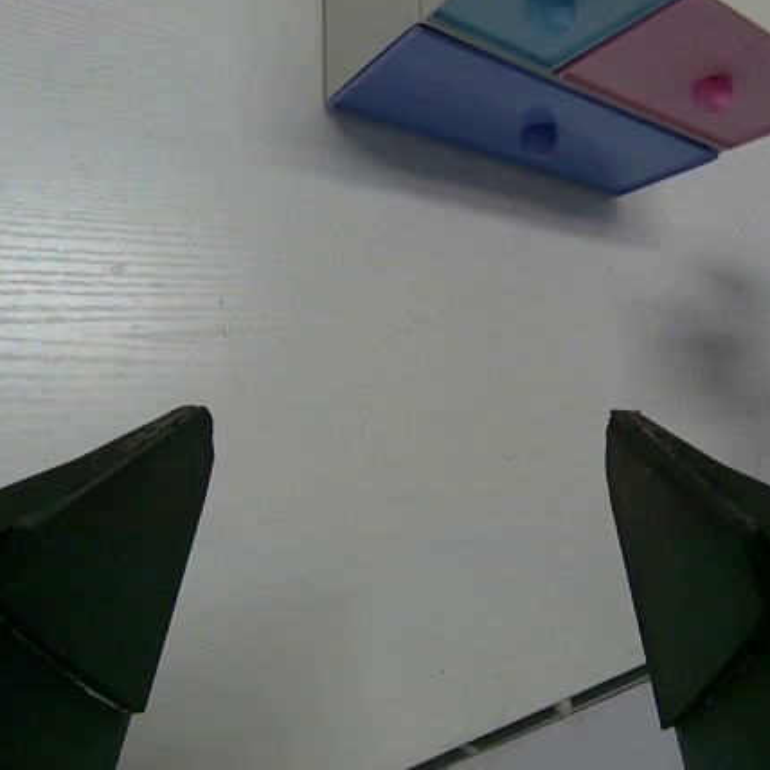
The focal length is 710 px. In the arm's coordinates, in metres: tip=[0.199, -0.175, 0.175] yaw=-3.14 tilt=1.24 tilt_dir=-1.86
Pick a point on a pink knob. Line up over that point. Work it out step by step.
Pink knob: at (715, 94)
Going straight down, the gripper lands at: (150, 468)
Offset right in the image ≈ 0.208 m
Offset up in the image ≈ 0.184 m
Image right, in the arm's axes = (cos(yaw), sin(yaw)) = (cos(-3.14), sin(-3.14)) = (-1.000, -0.002)
Image up, in the arm's axes = (-sin(yaw), cos(yaw)) = (0.002, -1.000)
Move = offset right · image right + offset up · image up = 0.208 · (-1.000, -0.002) + 0.184 · (0.002, -1.000) = (-0.208, -0.184) m
Goal = tip + move = (0.199, -0.175) + (-0.208, -0.184) = (-0.009, -0.359) m
Length of the move = √((-0.208)² + (-0.184)²) = 0.278 m
Lined up before the move (within 0.02 m)? 0.278 ≥ 0.02, so no
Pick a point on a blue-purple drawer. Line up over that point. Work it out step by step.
Blue-purple drawer: at (438, 87)
Going straight down, the gripper lands at: (150, 468)
Offset right in the image ≈ 0.100 m
Offset up in the image ≈ 0.185 m
Image right, in the arm's axes = (cos(yaw), sin(yaw)) = (cos(-3.14), sin(-3.14)) = (-1.000, -0.002)
Image up, in the arm's axes = (-sin(yaw), cos(yaw)) = (0.002, -1.000)
Move = offset right · image right + offset up · image up = 0.100 · (-1.000, -0.002) + 0.185 · (0.002, -1.000) = (-0.100, -0.185) m
Goal = tip + move = (0.199, -0.175) + (-0.100, -0.185) = (0.099, -0.360) m
Length of the move = √((-0.100)² + (-0.185)²) = 0.210 m
Lined up before the move (within 0.02 m)? 0.210 ≥ 0.02, so no
